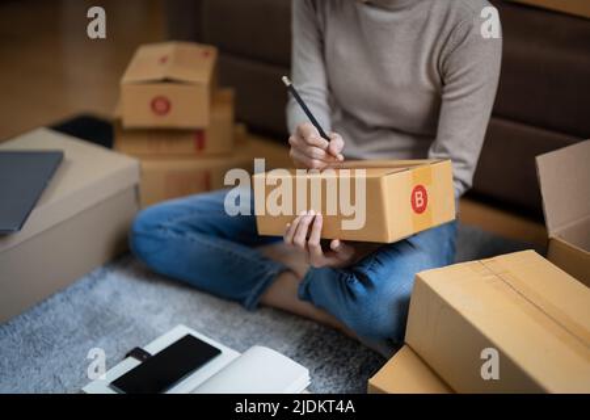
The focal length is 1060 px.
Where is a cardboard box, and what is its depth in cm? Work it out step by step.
Location: (371, 194)
Opposite edges: (256, 202), (452, 194)
Size in the image = √((452 − 256)² + (202 − 194)²) = 196 px
Real size ≈ 25.5 cm
Distance from the camera = focal length × real size / size in the image = 1060 × 25.5 / 196 = 137.9 cm
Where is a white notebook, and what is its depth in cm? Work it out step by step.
Location: (222, 370)
Opposite edges: (88, 383), (308, 373)
Size in the image = √((308 − 88)² + (383 − 373)²) = 220 px
Real size ≈ 29.5 cm
Distance from the camera = focal length × real size / size in the image = 1060 × 29.5 / 220 = 142.1 cm
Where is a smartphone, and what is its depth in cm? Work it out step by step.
Location: (167, 366)
Opposite edges: (116, 390), (215, 347)
Size in the image = √((215 − 116)² + (390 − 347)²) = 108 px
Real size ≈ 15.1 cm
Distance from the camera = focal length × real size / size in the image = 1060 × 15.1 / 108 = 148.2 cm
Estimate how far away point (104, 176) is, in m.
1.706
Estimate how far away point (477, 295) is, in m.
1.332
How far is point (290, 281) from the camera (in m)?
1.629
